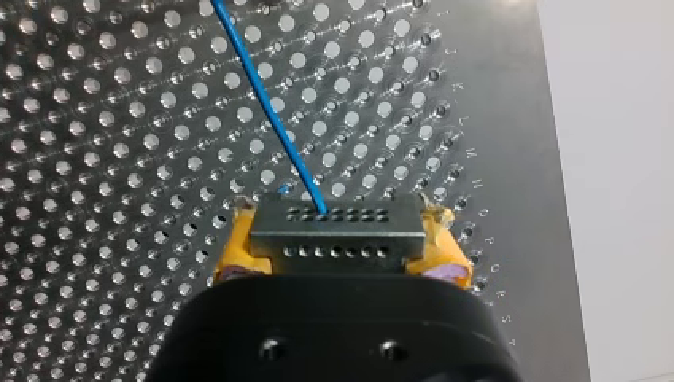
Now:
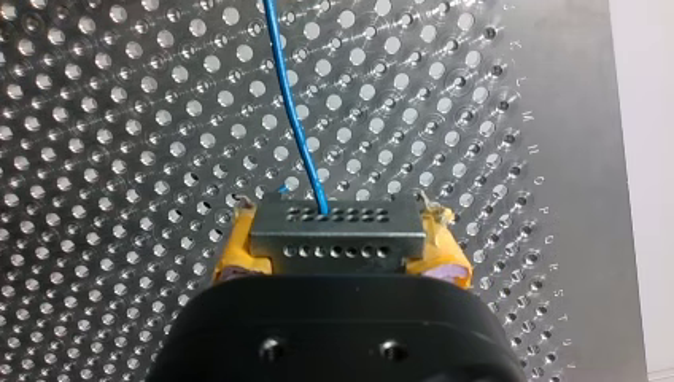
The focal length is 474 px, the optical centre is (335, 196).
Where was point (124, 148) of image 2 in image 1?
[112, 171]
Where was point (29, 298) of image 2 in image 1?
[13, 318]
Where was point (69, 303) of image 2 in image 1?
[53, 322]
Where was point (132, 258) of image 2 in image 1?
[118, 279]
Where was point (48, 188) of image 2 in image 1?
[34, 210]
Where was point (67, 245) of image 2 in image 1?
[52, 266]
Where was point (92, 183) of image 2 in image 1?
[79, 205]
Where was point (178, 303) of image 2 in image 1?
[164, 323]
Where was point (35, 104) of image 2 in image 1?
[22, 127]
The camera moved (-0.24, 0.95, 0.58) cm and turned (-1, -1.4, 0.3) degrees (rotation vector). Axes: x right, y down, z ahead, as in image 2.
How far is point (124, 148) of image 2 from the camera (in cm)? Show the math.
Same point in image 1: (112, 171)
Lens distortion: small
Without the rotation = (112, 171) rotated by (1, 1.4, -0.3) degrees = (126, 164)
Shift in y = 164 - 148 = 16 px
Pixels from centre = 164 - 196 = -32 px
Depth = (focal length * move down - pixels from centre * move ahead) / shift = (474 * 0.95 - (-32) * 0.58) / 16 = (450.3 - (-18.56)) / 16 = 468.86 / 16 = 29.3 cm
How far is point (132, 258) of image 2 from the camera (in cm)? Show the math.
Same point in image 1: (118, 279)
Lens distortion: small
Without the rotation = (118, 279) rotated by (1, 1.4, -0.3) degrees = (133, 271)
Shift in y = 271 - 258 = 13 px
Pixels from centre = 271 - 196 = 75 px
Depth = (focal length * move down - pixels from centre * move ahead) / shift = (474 * 0.95 - 75 * 0.58) / 13 = (450.3 - 43.5) / 13 = 406.8 / 13 = 31.3 cm
